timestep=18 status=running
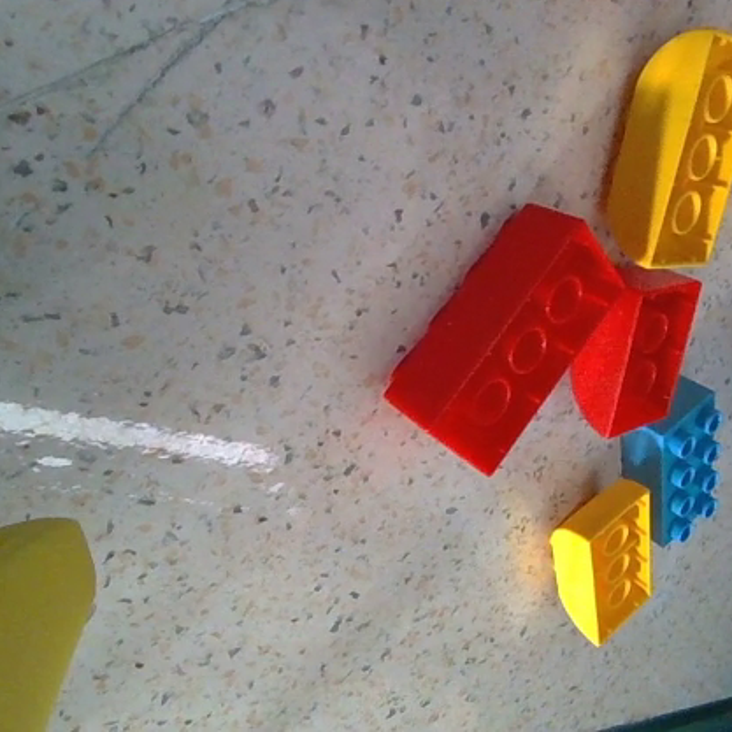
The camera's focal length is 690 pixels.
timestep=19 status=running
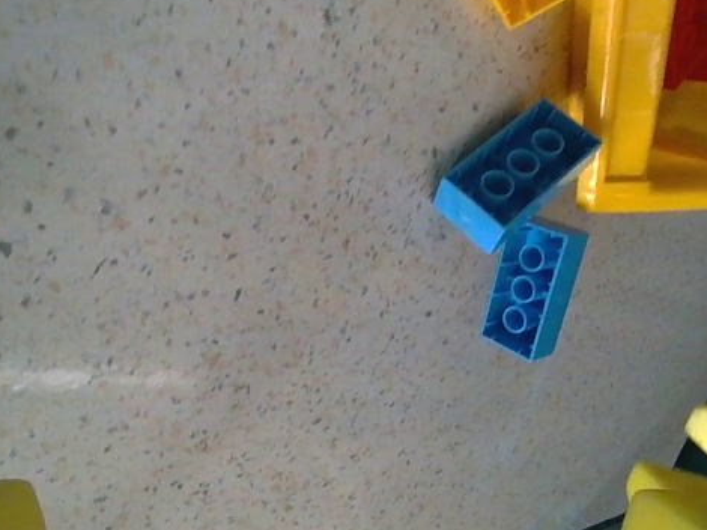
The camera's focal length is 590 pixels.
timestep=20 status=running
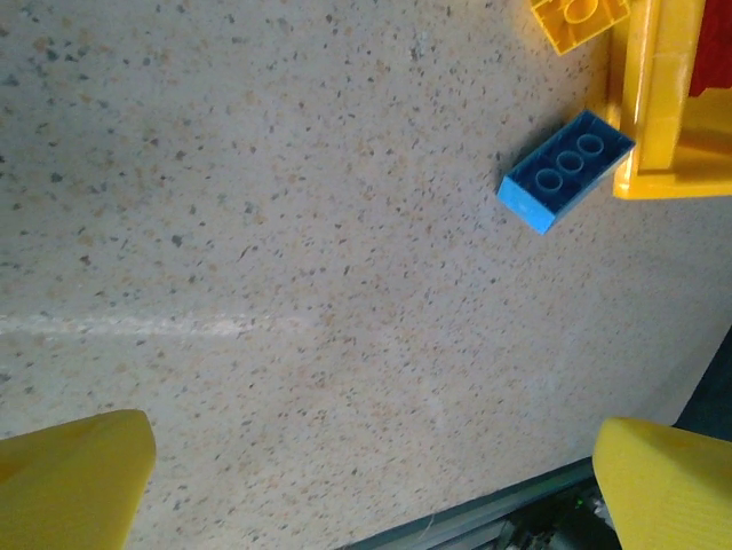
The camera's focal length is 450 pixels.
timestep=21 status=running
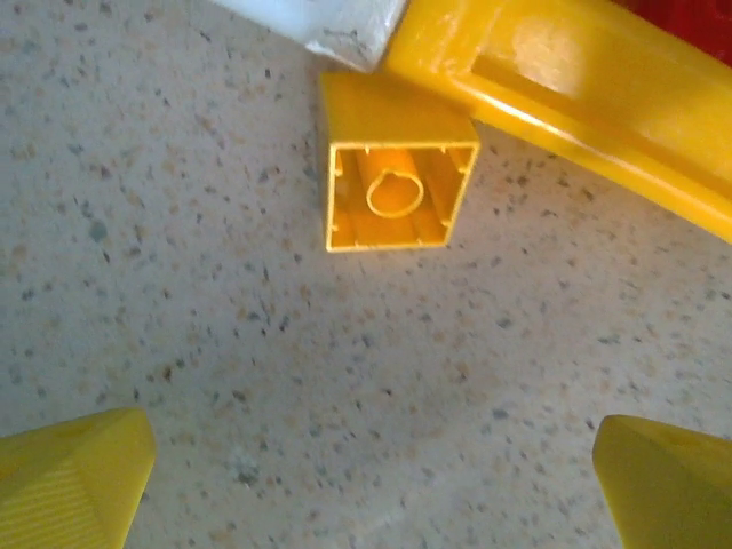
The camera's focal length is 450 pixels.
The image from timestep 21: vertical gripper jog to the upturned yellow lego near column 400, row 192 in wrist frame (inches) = up by 1.7
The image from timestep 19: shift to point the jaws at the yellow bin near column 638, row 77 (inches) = right by 4.7 and up by 1.9
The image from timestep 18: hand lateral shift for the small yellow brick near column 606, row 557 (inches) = right by 2.5
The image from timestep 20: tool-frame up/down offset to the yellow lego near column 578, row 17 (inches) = up by 3.3
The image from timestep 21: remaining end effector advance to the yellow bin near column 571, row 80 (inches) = 1.0
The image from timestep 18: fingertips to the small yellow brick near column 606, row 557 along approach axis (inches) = 4.2
